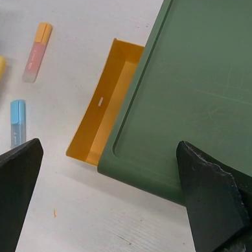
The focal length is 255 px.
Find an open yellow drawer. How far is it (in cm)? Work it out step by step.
Pixel: (106, 102)
Endpoints: (81, 160), (128, 42)
Apparent span = √((128 − 81)² + (160 − 42)²) = 127 px
Actual span ≈ 18.6 cm
Depth = focal length × actual span ÷ apparent span = 255 × 18.6 ÷ 127 = 37.3 cm
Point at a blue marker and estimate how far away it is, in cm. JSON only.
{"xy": [17, 121], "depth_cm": 42.3}
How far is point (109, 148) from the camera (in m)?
0.17
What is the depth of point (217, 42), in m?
0.18
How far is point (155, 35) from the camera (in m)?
0.19
